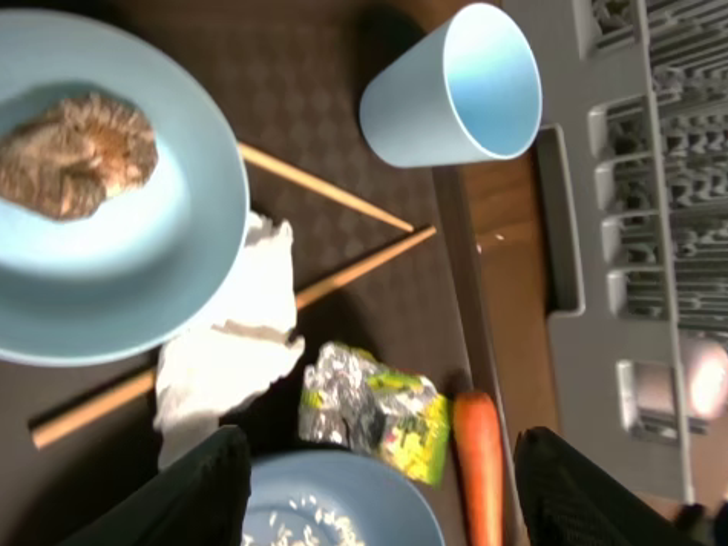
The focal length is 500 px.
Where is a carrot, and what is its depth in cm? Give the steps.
Pixel: (477, 416)
Edges: (462, 474), (502, 469)
Size in the image = sqrt((502 - 462)^2 + (474 - 469)^2) = 40 px
Real size ≈ 2.8 cm
Depth = focal length * real size / size in the image = 500 * 2.8 / 40 = 35.0 cm
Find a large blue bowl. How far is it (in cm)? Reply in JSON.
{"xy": [51, 293], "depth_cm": 19.7}
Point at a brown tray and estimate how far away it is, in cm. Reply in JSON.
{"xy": [285, 55], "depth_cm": 27.1}
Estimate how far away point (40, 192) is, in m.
0.178
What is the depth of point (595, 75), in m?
0.346
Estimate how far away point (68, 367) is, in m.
0.209
